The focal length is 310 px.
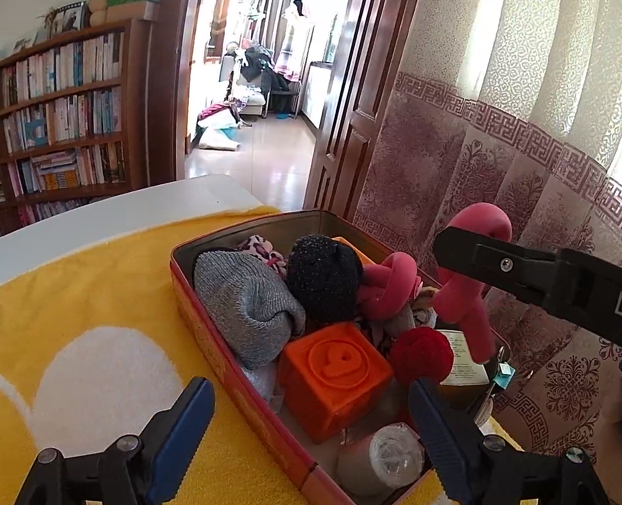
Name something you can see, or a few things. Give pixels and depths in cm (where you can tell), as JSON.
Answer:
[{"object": "grey sock", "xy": [247, 306], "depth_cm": 16.3}, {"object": "open doorway", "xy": [257, 72], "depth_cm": 380.1}, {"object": "white table", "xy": [107, 227], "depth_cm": 36.3}, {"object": "clear-lidded jar", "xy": [386, 461]}, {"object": "red metal tin", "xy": [227, 371]}, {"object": "red ball", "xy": [421, 356], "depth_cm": 17.2}]

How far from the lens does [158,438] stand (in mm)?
67

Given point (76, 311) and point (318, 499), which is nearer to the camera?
point (318, 499)

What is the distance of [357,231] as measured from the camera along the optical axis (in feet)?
1.02

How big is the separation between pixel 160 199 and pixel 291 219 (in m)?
0.25

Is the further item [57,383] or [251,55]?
[251,55]

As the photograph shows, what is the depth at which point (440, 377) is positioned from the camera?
169 mm

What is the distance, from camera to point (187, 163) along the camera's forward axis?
2.46 metres

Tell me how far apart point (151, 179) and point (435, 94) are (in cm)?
136.5

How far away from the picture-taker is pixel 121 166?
1194 mm

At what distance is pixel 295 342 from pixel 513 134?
1.453 ft

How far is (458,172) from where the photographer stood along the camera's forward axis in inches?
18.75

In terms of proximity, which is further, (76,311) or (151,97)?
(151,97)

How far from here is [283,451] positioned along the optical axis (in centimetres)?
14.0

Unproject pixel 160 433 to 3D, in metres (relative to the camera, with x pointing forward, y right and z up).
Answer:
(0.070, -0.044, -0.051)

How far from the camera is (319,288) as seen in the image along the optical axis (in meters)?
0.18

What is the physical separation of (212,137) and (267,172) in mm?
804

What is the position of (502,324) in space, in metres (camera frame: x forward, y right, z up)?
(0.370, 0.274, -0.093)
